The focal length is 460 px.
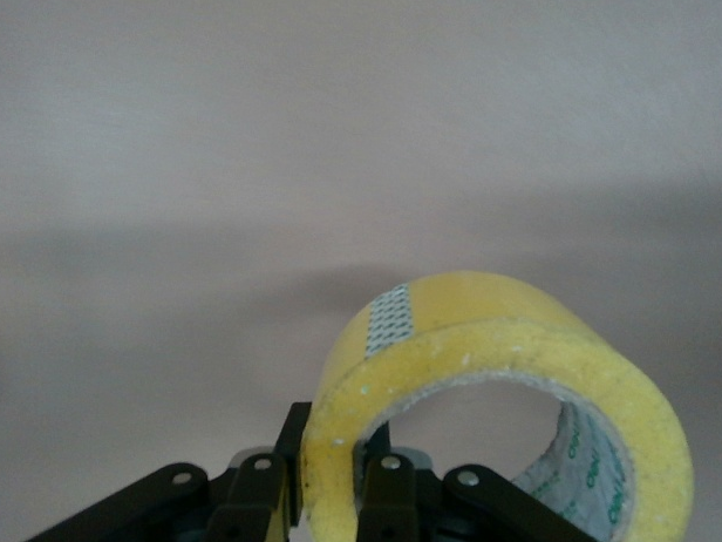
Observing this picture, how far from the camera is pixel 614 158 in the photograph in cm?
25.3

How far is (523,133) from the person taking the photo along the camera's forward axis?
25.2 cm

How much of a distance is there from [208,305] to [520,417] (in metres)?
0.209

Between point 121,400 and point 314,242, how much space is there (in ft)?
0.539

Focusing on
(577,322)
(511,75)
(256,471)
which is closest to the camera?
(256,471)

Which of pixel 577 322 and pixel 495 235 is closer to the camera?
pixel 577 322

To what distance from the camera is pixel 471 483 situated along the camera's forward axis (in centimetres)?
10.7

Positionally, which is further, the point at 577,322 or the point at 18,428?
the point at 18,428

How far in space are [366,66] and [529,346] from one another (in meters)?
0.187

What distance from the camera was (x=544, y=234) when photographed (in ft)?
0.860

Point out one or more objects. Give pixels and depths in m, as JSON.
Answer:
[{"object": "tape", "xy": [503, 390], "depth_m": 0.284}]

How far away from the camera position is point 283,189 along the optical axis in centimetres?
26.2

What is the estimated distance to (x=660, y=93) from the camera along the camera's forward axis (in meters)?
0.246

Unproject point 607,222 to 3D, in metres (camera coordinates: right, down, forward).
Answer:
(0.143, -0.028, 0.260)

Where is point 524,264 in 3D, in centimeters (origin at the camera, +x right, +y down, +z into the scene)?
(9.6, -0.4, 26.6)

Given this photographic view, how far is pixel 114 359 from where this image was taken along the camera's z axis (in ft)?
0.939

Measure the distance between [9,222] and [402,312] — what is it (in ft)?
0.853

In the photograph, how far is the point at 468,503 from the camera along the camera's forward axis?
0.335ft
